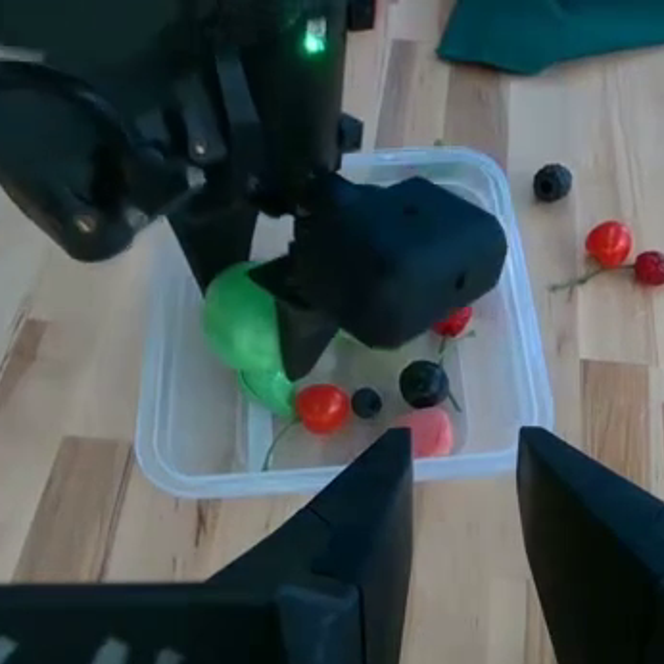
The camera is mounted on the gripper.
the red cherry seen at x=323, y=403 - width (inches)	1.1
